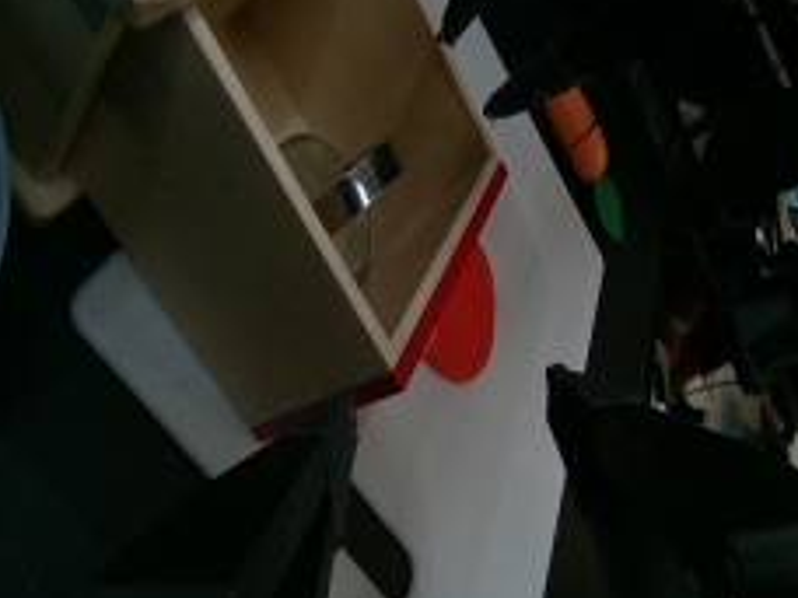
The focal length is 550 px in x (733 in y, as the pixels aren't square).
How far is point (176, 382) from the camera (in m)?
0.215
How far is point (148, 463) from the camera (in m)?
0.202
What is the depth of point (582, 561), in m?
0.375
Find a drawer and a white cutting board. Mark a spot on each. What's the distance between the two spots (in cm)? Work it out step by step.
Drawer: at (330, 36), depth ~ 25.8 cm
White cutting board: at (467, 480), depth ~ 31.6 cm
Offset in the image plane ~ 18.4 cm
Depth offset = 31.6 - 25.8 = 5.8 cm
Total distance = sqrt(offset in the image plane**2 + depth offset**2) = sqrt(18.4**2 + 5.8**2) = 19.3 cm
